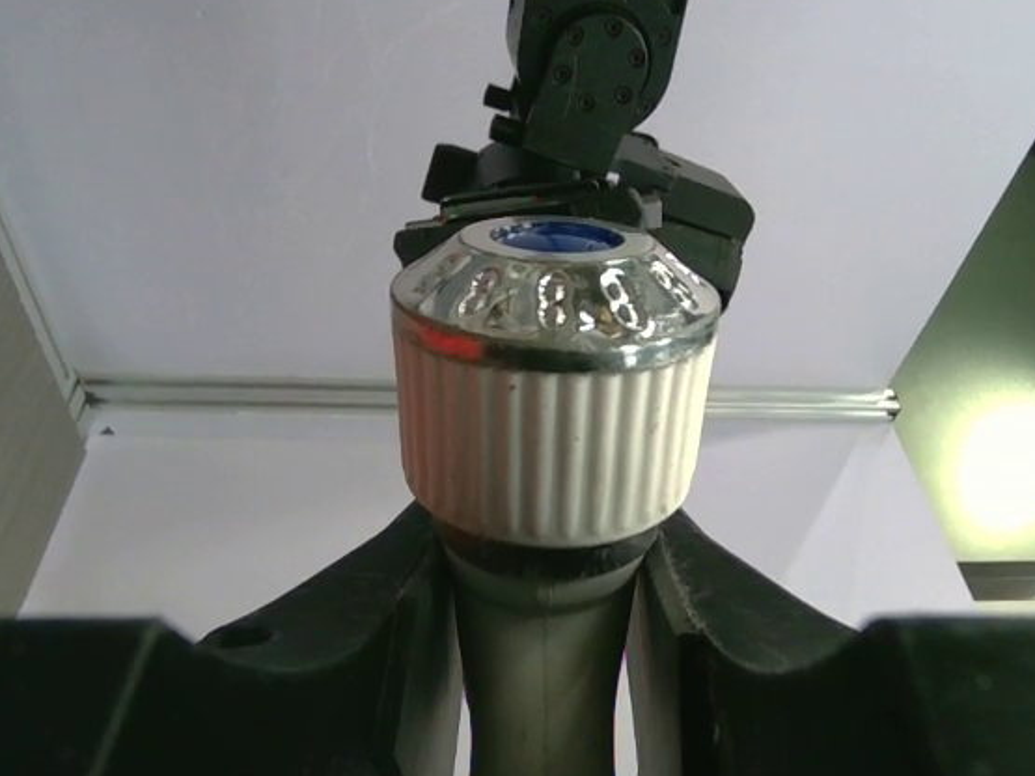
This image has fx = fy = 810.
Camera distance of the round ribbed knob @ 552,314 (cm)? 9.0
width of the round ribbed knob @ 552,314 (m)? 0.037
